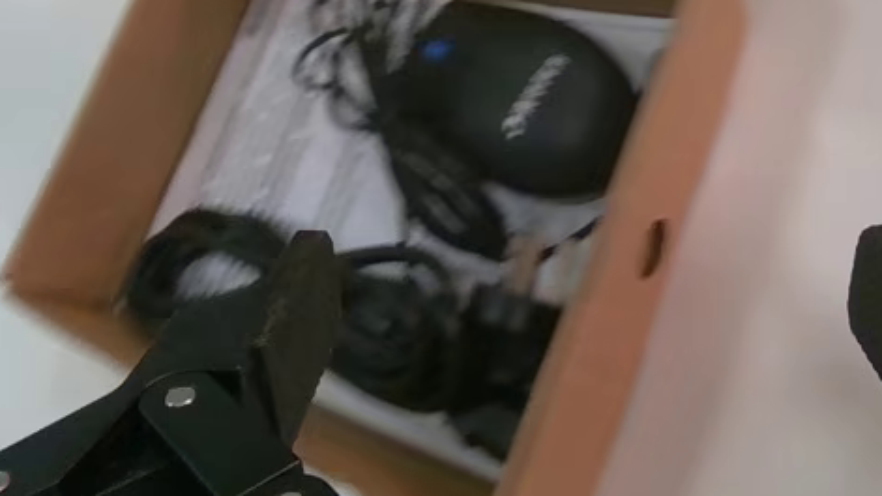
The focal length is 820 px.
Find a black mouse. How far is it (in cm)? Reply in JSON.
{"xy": [514, 87], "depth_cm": 26.4}
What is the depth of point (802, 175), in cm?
25.3
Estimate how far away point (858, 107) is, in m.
0.252
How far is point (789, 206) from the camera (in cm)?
25.2
